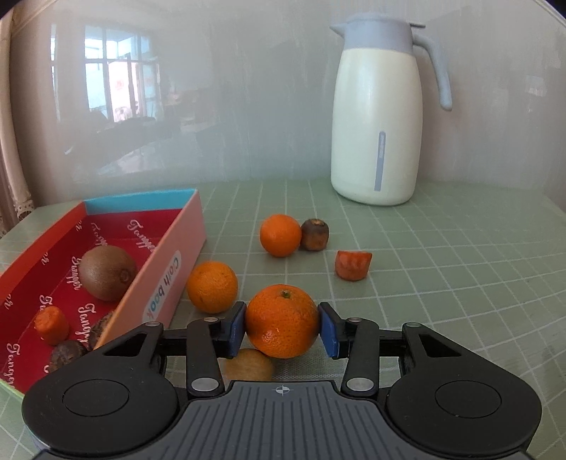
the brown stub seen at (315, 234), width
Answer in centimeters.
2.6 cm
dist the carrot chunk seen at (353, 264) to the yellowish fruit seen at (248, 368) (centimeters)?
roughly 12.1 cm
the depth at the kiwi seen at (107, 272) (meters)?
0.177 m.
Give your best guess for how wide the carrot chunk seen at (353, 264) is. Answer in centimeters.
About 2.9 cm, judging by the image.
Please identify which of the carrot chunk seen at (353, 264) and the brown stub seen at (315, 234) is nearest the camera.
The carrot chunk sits closer.
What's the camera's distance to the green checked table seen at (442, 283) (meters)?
Roughly 0.205 m from the viewpoint.
